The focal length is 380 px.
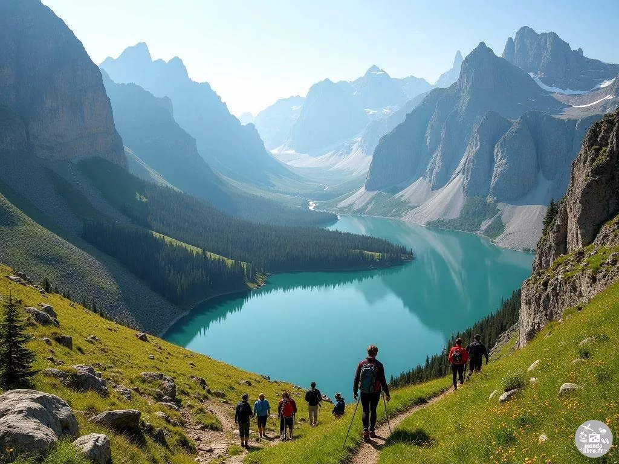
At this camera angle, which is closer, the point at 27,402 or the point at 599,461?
the point at 599,461

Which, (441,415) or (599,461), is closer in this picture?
(599,461)

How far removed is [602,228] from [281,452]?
121ft

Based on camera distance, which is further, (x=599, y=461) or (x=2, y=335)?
(x=2, y=335)

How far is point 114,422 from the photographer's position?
14.0m

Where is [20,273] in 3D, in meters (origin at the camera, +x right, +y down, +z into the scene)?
(-46.14, 6.71, 61.41)

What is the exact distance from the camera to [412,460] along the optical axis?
35.2ft

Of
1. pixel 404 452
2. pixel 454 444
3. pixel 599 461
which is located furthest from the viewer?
pixel 404 452

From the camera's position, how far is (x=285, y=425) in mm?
21500

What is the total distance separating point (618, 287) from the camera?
2147 cm

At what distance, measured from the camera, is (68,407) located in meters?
11.9

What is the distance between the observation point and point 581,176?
46281 millimetres

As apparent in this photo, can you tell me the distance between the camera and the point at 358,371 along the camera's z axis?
14.1m

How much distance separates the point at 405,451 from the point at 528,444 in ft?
16.2

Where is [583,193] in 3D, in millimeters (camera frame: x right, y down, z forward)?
(28946, -4126, 40656)

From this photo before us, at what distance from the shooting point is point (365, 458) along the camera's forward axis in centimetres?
1299

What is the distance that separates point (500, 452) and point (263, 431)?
17.5 metres

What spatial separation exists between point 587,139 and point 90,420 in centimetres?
5671

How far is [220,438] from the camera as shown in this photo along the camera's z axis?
22.4 m

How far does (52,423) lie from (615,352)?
51.3ft

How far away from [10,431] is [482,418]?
41.1 ft

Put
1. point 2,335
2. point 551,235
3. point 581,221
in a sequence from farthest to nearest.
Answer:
point 551,235, point 581,221, point 2,335

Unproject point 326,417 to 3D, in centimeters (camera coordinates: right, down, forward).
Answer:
(125, 1397, 2888)
